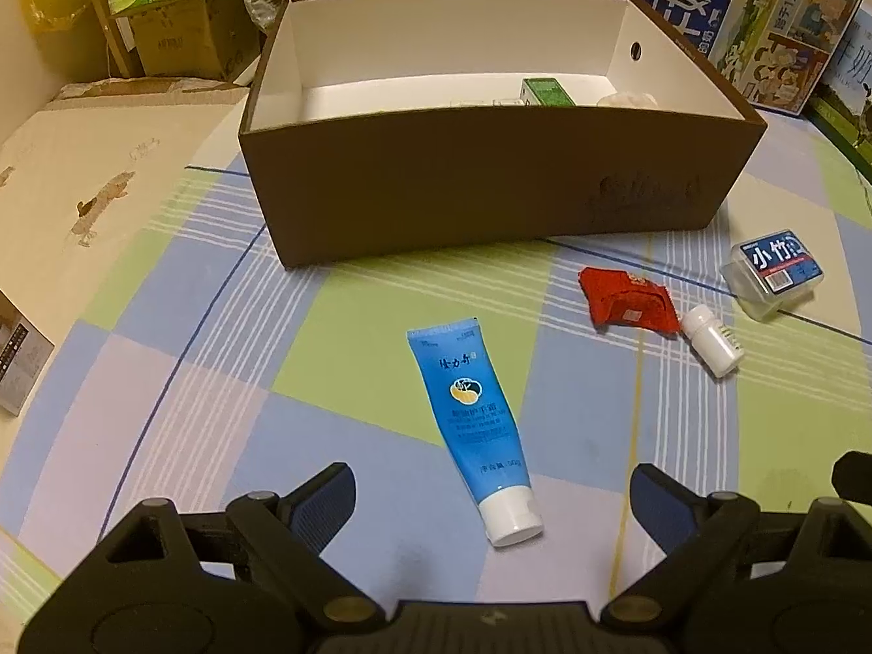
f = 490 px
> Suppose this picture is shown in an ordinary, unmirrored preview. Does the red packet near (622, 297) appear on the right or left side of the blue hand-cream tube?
Right
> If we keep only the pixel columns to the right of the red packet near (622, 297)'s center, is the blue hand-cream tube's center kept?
No
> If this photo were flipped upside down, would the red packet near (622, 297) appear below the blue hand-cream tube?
Yes
